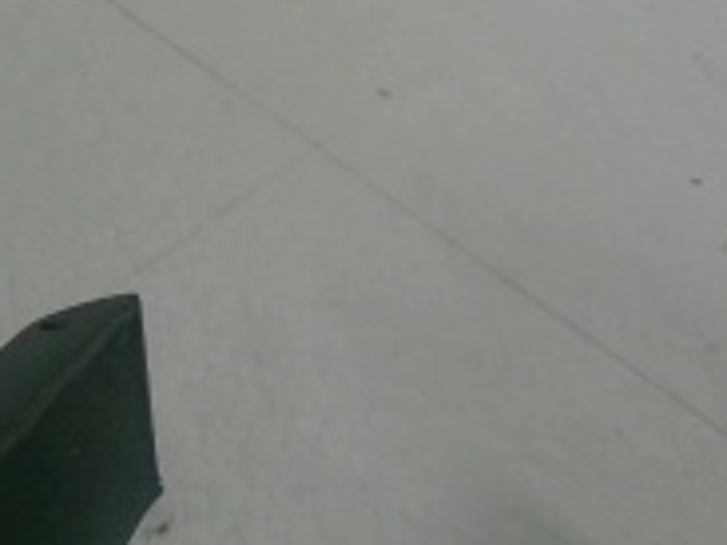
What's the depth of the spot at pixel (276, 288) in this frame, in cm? roughly 17.1cm
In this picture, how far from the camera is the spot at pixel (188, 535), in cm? roughly 14.2cm
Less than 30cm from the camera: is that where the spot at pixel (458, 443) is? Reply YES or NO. YES
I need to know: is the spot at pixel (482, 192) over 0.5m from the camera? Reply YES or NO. NO
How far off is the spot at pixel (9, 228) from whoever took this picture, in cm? roughly 18.2cm
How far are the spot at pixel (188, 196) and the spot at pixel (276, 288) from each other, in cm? roughly 3.1cm
